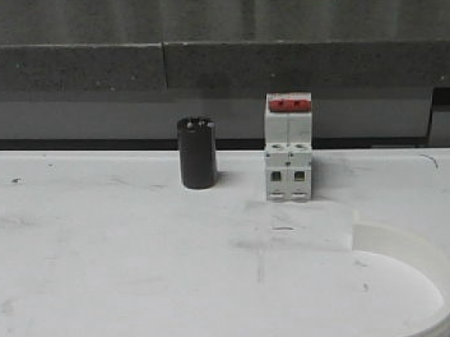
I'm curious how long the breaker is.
3.1 inches
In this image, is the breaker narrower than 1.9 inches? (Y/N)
Y
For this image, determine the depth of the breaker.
18.3 inches
